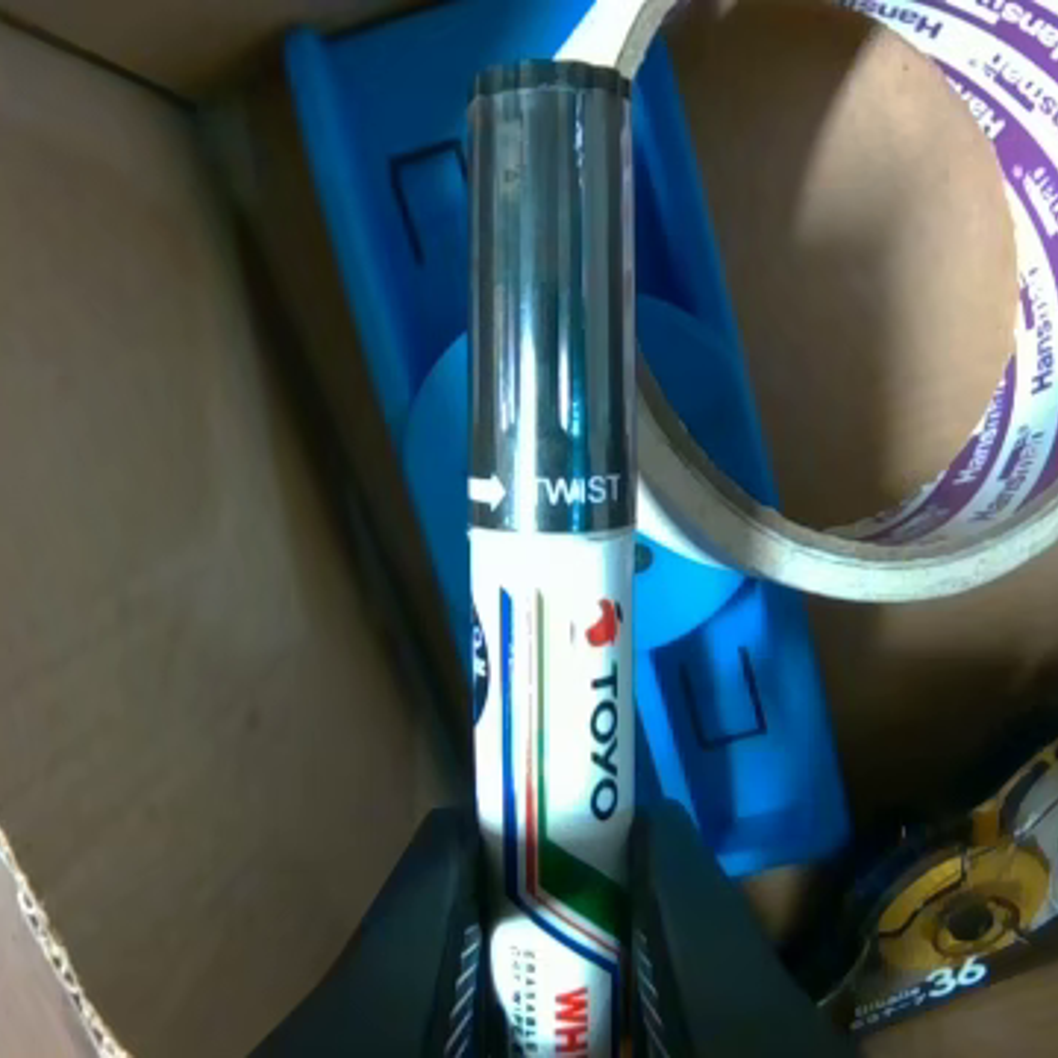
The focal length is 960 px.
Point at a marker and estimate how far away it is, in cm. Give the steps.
Pixel: (551, 113)
Edges: (471, 558), (633, 558)
Apparent size = 633 - 471 = 162 px
Physical size ≈ 1.4 cm
Depth = focal length × physical size / apparent size = 960 × 1.4 / 162 = 8.3 cm
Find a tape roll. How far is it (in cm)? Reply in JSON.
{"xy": [1038, 57], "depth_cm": 12.7}
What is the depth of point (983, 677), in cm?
16.1
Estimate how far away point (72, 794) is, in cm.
8.1
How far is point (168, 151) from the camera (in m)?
0.138
